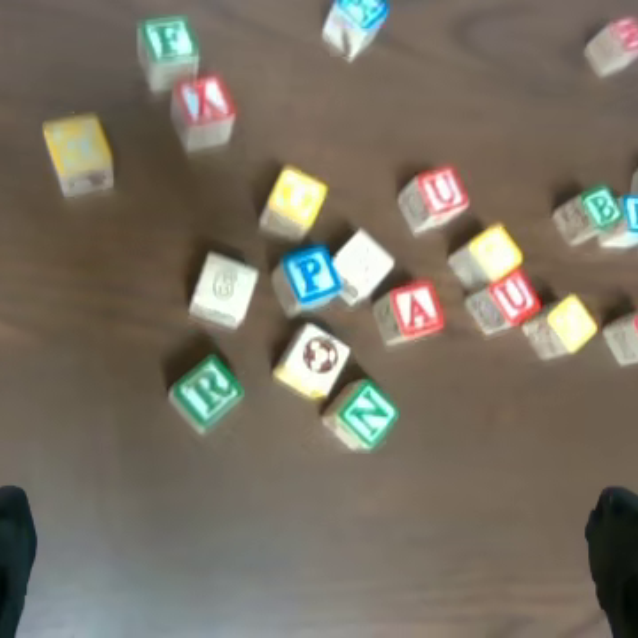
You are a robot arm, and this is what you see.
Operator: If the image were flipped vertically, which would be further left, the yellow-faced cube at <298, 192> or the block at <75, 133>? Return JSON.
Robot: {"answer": "the block"}
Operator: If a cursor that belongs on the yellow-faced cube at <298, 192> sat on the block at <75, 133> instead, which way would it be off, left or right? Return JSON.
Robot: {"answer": "left"}
